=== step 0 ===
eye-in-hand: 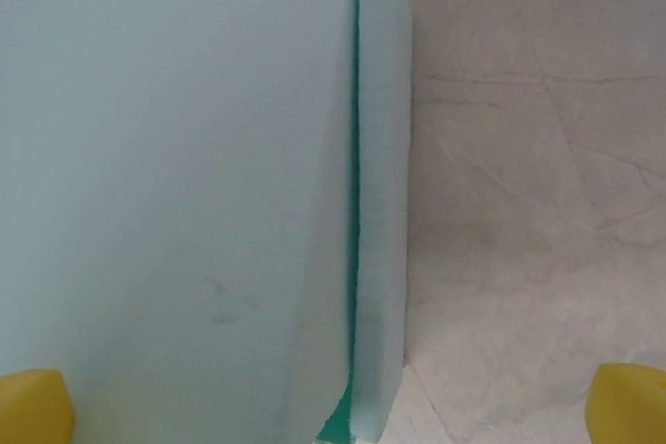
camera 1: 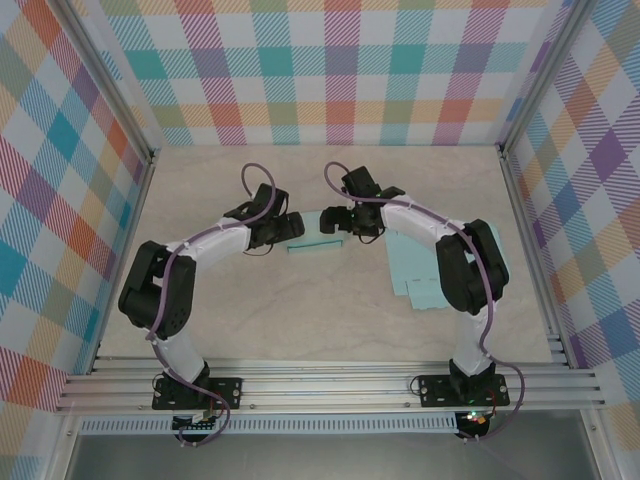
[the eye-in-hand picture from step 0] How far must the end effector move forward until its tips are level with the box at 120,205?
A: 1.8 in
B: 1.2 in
B
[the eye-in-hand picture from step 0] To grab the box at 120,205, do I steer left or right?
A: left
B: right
A
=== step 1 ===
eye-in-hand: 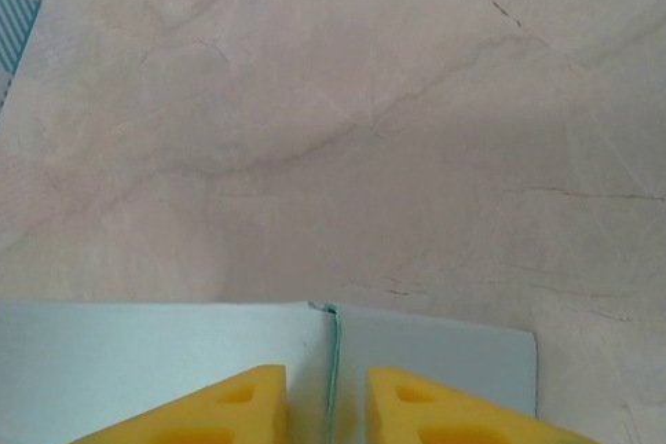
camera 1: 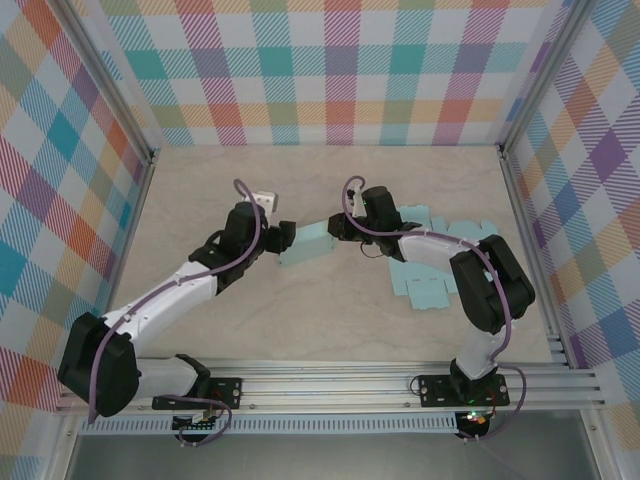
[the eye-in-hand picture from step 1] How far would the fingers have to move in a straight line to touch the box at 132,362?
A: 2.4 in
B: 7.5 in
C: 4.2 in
A
